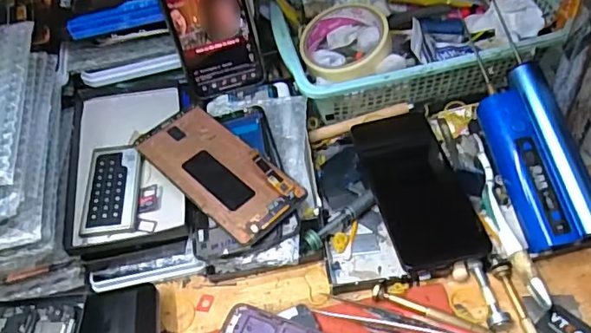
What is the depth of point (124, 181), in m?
0.478
